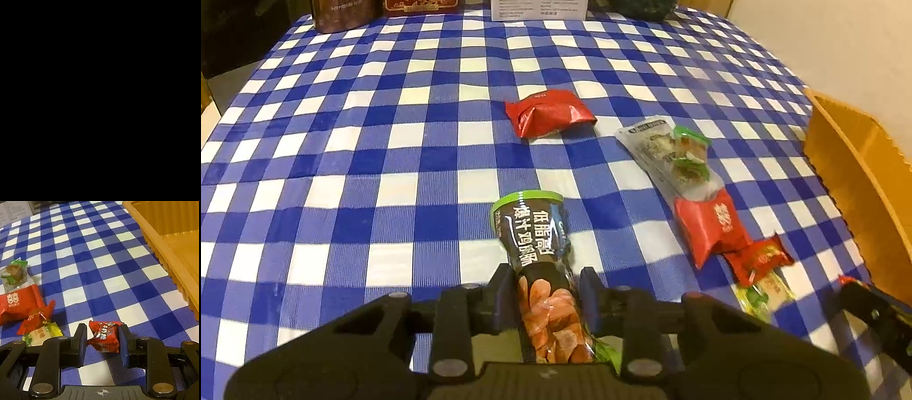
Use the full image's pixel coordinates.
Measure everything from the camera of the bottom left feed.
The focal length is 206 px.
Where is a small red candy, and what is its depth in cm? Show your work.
Pixel: (104, 334)
Edges: (104, 352), (106, 321)
Apparent size = sqrt((106 - 104)**2 + (352 - 321)**2) = 31 px
Actual size ~ 2.1 cm
Distance from the camera = focal length * actual size / apparent size = 206 * 2.1 / 31 = 14.0 cm
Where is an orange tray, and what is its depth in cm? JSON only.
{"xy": [158, 213], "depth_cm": 31.5}
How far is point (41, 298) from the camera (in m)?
0.247
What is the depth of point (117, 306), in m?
0.229
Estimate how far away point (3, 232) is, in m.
0.464
